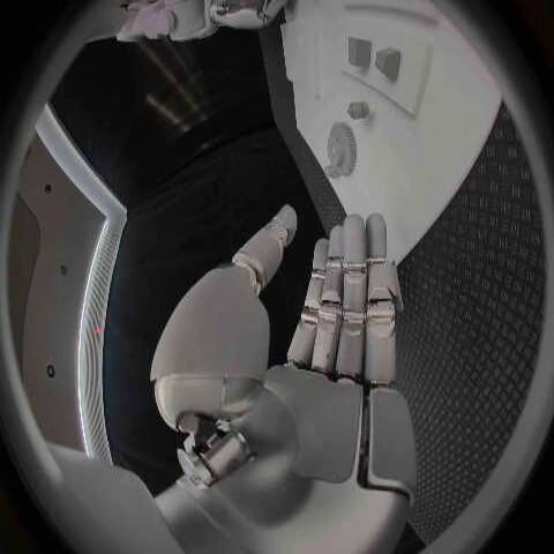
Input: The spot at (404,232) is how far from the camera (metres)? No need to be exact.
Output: Looks like 0.13 m.
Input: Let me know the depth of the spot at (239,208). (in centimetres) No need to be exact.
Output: Roughly 90 cm from the viewpoint.
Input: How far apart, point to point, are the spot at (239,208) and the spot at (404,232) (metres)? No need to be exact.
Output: Looks like 0.91 m.
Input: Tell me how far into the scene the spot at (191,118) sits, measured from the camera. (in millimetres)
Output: 786 mm from the camera.
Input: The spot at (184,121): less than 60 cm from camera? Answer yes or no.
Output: No
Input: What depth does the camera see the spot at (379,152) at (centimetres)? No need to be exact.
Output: I'd say 13 cm.
